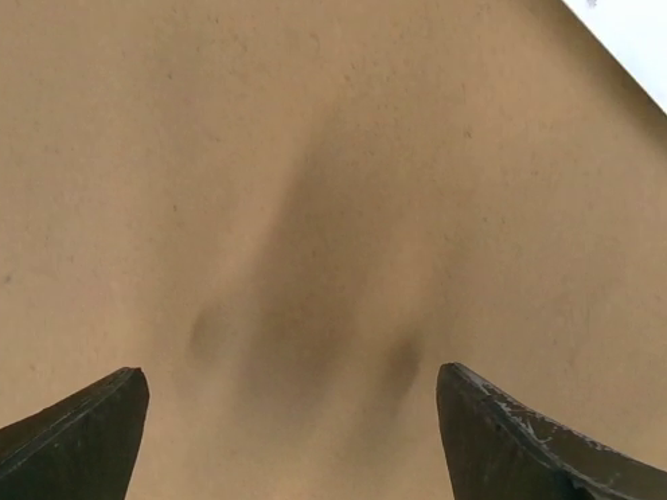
> Compute the depth of the spot at pixel [511, 321] in camera coordinates.
0.163 metres
> Estimate, in the real 3D scene, the distance from the spot at pixel [28, 309] to the spot at pixel [397, 354].
0.109 metres
> How much distance lies between the spot at pixel [109, 127] and the spot at pixel [163, 492], point to point?
0.114 metres
> In this picture, how far from the camera is the spot at pixel [163, 492]?
0.181 metres
> Say the depth of the spot at pixel [397, 354].
0.166 metres
> What's the distance from my viewpoint to the spot at pixel [227, 493]?
0.180 metres
